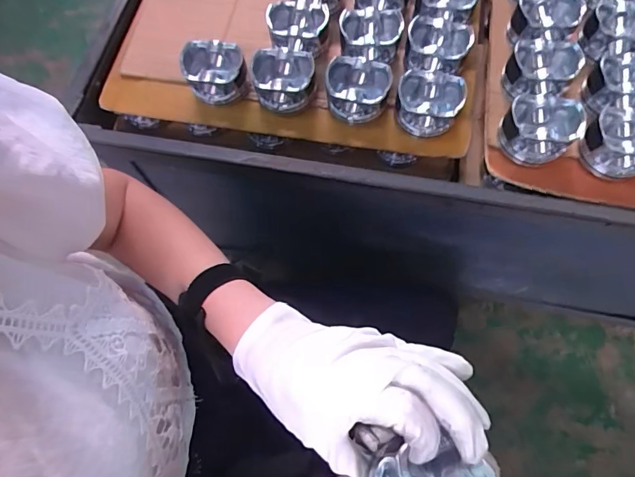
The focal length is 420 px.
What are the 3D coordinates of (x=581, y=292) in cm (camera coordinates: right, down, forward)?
(50.1, 10.2, 79.3)

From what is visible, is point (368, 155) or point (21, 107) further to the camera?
point (368, 155)

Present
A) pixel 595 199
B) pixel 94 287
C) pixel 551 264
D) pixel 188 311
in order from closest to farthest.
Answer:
pixel 94 287, pixel 188 311, pixel 595 199, pixel 551 264

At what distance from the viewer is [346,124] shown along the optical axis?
1.816 feet

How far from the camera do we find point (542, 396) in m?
1.056

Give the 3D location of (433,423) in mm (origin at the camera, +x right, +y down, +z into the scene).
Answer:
(68, 108, 246)

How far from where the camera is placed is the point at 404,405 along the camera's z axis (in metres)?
0.237

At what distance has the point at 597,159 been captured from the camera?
0.495 meters

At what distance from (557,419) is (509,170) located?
815mm

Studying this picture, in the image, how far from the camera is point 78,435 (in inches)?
8.92

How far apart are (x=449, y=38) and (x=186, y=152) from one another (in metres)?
0.376

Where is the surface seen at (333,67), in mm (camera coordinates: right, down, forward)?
(21, -222, 542)

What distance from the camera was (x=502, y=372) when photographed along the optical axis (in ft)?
3.564

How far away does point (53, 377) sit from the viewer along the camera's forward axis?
0.229 metres

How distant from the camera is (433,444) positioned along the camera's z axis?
9.57 inches

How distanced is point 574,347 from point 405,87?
0.892 metres

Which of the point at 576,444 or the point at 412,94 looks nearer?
the point at 412,94

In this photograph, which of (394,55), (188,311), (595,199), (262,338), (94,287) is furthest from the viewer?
(394,55)

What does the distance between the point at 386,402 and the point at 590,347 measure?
41.77 inches

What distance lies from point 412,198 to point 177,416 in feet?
1.170

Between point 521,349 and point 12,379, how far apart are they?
117.2cm

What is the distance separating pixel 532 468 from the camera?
965 millimetres

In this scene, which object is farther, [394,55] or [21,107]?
[394,55]
